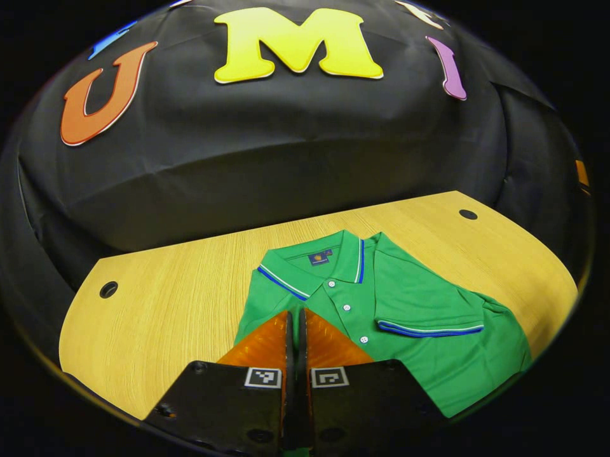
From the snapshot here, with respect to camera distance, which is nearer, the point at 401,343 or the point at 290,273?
the point at 401,343

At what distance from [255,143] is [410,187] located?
0.36 m

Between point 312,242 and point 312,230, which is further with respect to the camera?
point 312,230

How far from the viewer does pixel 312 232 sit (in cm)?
36.1

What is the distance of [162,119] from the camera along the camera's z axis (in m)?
0.24

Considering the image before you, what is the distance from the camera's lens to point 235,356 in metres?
0.08

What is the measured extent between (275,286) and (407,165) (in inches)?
15.55

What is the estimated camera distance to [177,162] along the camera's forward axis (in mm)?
292

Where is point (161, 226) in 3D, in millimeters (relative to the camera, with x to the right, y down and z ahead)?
(-298, -5, 345)

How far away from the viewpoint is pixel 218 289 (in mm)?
250

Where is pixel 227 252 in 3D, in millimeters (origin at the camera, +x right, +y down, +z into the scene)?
(-132, 46, 327)

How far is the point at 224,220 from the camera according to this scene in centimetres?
37.9

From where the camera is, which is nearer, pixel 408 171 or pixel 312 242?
pixel 312 242

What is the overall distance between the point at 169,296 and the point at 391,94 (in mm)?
571

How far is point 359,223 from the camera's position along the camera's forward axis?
14.84 inches

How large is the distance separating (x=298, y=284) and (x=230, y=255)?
135mm

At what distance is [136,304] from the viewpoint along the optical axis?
212 millimetres
